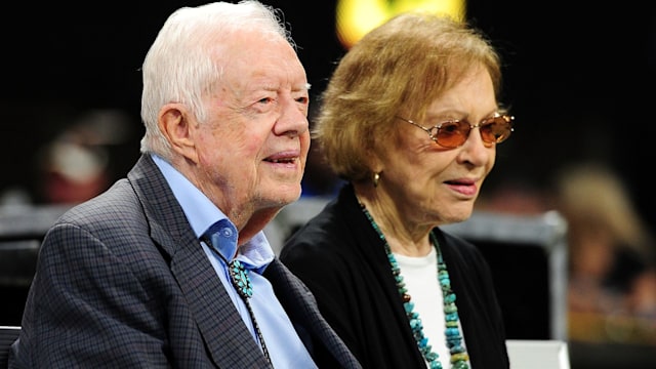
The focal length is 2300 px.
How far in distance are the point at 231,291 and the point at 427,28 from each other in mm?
1827

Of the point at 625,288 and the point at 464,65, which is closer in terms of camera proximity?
the point at 464,65

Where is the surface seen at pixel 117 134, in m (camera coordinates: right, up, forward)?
(-1.44, 0.34, 15.71)

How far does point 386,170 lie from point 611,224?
8126 millimetres

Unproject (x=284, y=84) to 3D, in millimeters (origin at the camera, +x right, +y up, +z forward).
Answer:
(-91, 210, 4812)

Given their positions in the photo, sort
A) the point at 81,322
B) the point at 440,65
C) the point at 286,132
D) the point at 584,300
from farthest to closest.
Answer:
the point at 584,300
the point at 440,65
the point at 286,132
the point at 81,322

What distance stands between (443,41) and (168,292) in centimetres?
220

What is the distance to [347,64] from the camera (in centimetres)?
644

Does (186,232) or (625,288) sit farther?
(625,288)

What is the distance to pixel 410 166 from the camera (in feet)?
20.6

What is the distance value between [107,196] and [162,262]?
0.25 m

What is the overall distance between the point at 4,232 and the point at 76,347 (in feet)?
9.80

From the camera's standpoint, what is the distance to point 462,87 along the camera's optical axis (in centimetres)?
622

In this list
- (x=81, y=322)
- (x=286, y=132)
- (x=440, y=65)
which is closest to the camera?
(x=81, y=322)

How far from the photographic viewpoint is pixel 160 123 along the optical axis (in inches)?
183

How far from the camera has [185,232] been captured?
4531mm

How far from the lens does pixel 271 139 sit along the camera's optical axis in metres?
4.77

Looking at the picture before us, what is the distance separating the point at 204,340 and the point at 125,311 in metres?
0.24

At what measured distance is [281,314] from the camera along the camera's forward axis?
5.07m

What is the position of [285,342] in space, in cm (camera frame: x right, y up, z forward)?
(-9, -34, 496)

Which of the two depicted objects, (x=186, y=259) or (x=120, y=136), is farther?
(x=120, y=136)

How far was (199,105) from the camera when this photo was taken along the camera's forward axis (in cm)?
462

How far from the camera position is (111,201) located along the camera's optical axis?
14.6 ft
